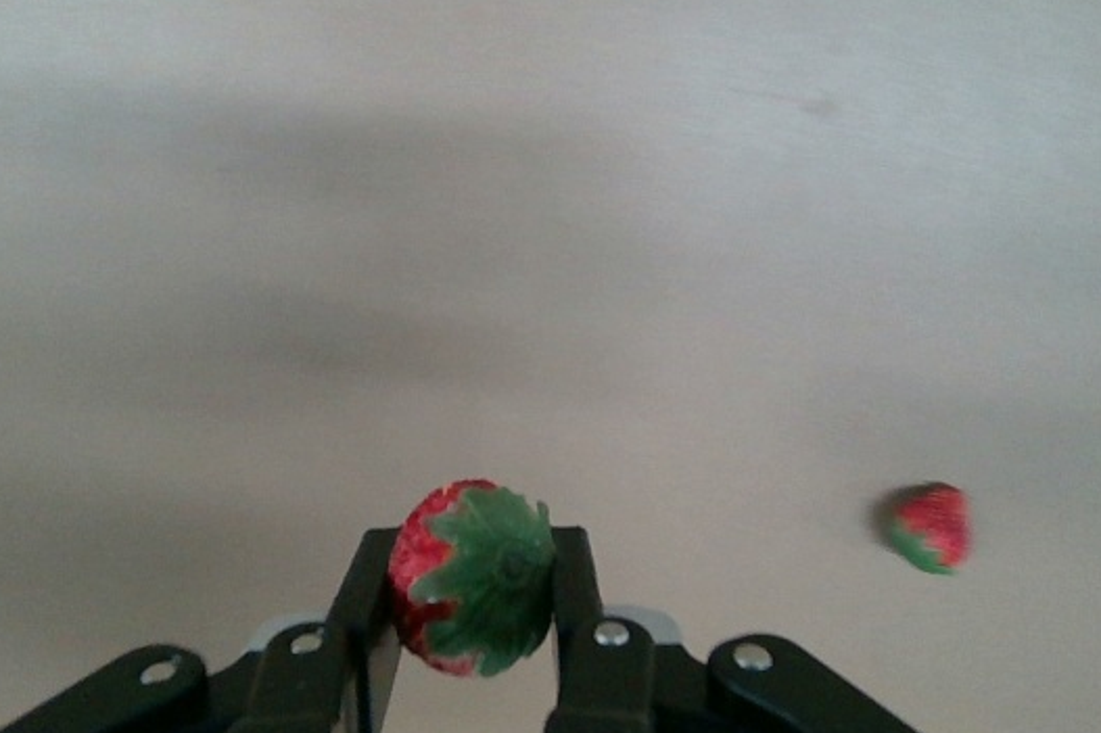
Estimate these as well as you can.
| the red strawberry range from camera | 5.3 inches. |
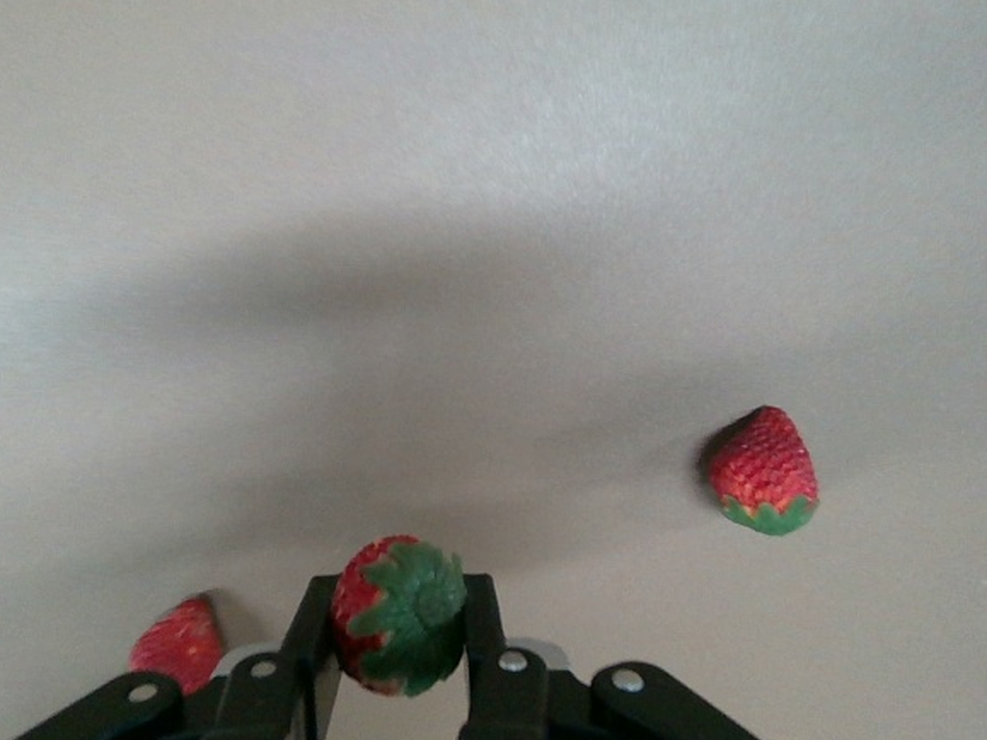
| the strawberry range from camera | 5.3 inches. |
